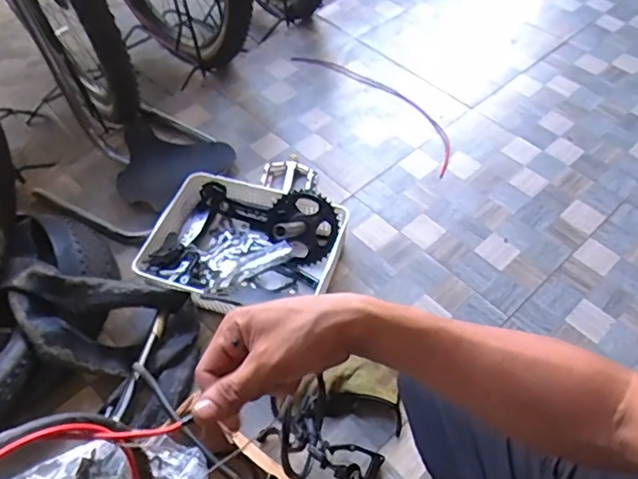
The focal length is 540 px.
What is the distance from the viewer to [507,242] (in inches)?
40.90

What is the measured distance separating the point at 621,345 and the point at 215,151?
89.3 centimetres

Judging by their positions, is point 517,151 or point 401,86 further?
point 401,86

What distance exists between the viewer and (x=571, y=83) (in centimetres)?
131.5

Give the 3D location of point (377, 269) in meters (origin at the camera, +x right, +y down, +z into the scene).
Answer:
(0.110, 0.055, 1.008)

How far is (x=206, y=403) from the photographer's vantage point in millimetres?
374

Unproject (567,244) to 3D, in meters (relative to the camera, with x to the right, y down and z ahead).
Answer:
(0.480, 0.010, 1.023)

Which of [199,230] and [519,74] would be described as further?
[519,74]

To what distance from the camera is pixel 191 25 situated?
138.6cm

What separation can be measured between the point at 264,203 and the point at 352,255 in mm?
197

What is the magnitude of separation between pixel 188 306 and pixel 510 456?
59.1 cm

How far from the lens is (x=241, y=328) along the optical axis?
40.8cm

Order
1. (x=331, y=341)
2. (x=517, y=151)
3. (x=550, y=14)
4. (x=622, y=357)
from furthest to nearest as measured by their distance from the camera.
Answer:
(x=550, y=14) → (x=517, y=151) → (x=622, y=357) → (x=331, y=341)

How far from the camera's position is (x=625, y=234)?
1.034m

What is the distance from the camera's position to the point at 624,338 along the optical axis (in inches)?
35.93

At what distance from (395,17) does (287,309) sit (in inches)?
51.91

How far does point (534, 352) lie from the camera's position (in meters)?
0.406

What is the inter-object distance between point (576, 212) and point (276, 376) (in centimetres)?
89.9

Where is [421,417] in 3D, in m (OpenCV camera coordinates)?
(0.114, 0.198, 0.596)

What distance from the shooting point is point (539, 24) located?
1.461 metres

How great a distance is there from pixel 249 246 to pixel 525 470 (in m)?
0.649

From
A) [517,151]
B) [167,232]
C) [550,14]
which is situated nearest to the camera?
[167,232]

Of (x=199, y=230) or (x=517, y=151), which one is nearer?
(x=199, y=230)
